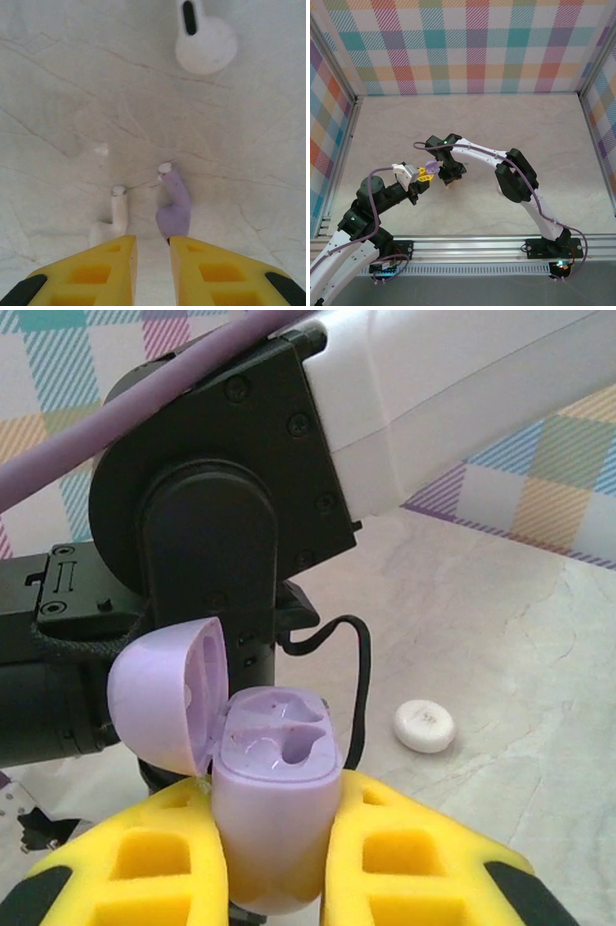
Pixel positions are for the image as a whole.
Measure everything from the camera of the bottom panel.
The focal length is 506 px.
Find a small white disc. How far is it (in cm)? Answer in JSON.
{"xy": [426, 725], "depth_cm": 40.2}
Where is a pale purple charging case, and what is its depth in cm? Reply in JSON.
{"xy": [276, 804], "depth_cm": 6.9}
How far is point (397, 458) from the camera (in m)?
0.135
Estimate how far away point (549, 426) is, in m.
0.679
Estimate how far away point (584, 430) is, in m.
0.654
